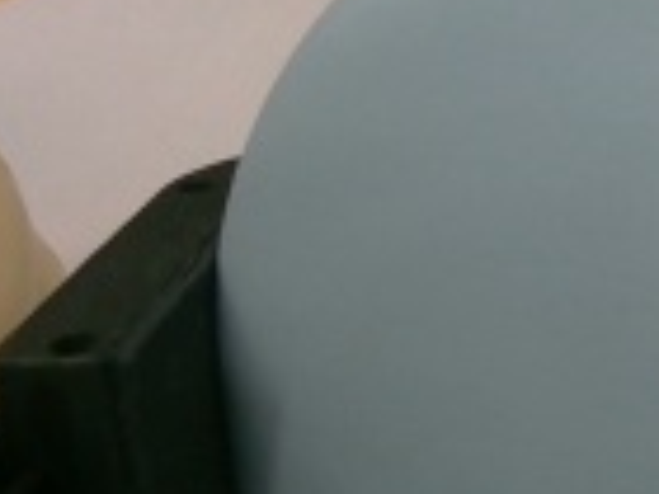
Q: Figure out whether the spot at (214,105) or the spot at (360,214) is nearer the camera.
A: The spot at (360,214).
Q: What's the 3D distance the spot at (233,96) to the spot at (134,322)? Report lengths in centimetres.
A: 26.4 centimetres.
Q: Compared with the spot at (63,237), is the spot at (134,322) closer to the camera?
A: Yes.
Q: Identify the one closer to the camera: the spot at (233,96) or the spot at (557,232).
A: The spot at (557,232).
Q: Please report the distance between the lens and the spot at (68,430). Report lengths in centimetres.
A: 7.5 centimetres.
